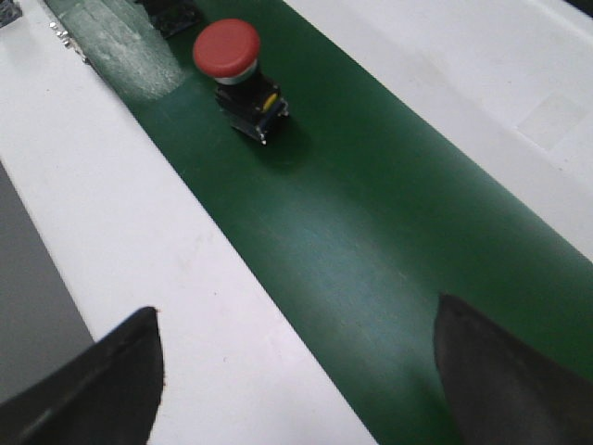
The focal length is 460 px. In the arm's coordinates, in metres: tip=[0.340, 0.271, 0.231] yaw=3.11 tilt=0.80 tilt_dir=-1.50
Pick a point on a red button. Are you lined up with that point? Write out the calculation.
Red button: at (233, 70)
Spot straight below the gripper: (334, 382)
Offset right in the image ~ -0.042 m
Offset up in the image ~ 0.153 m
Image right, in the arm's axes = (cos(yaw), sin(yaw)) = (cos(3.11), sin(3.11)) = (-1.000, 0.032)
Image up, in the arm's axes = (-sin(yaw), cos(yaw)) = (-0.032, -1.000)
Move = offset right * image right + offset up * image up = -0.042 * (-1.000, 0.032) + 0.153 * (-0.032, -1.000) = (0.037, -0.154) m
New position = tip + move = (0.340, 0.271) + (0.037, -0.154) = (0.377, 0.117) m
Distance to move = sqrt(0.037**2 + (-0.154)**2) = 0.158 m
Lined up (within 0.02 m)? 0.158 >= 0.02, so no
